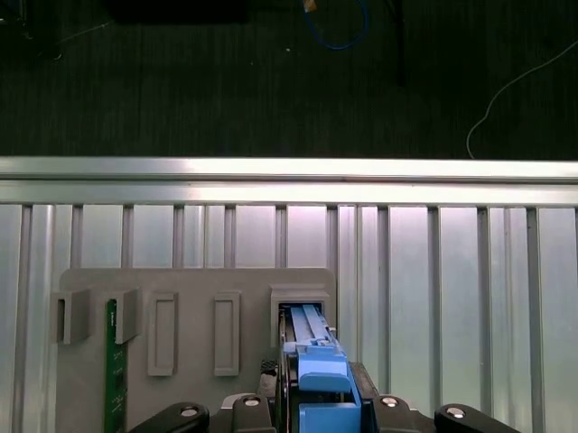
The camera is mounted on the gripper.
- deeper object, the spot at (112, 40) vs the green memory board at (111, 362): The spot at (112, 40).
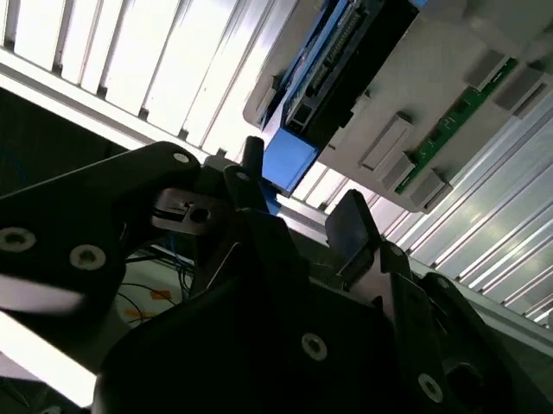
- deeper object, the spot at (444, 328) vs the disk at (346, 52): The disk at (346, 52).
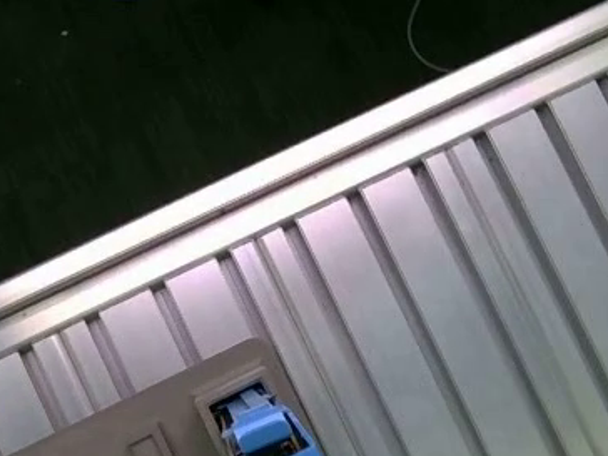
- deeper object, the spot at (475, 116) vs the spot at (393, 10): The spot at (393, 10).
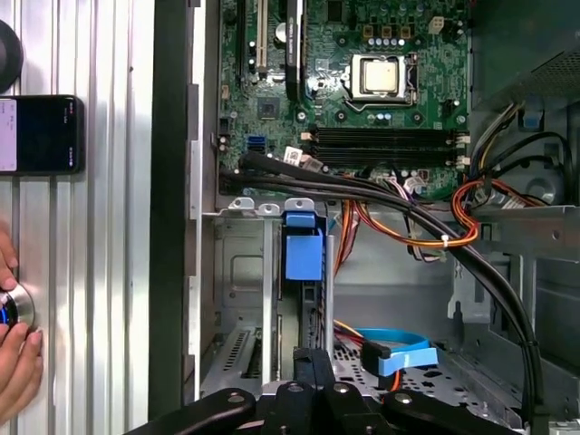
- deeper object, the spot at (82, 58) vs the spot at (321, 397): The spot at (82, 58).
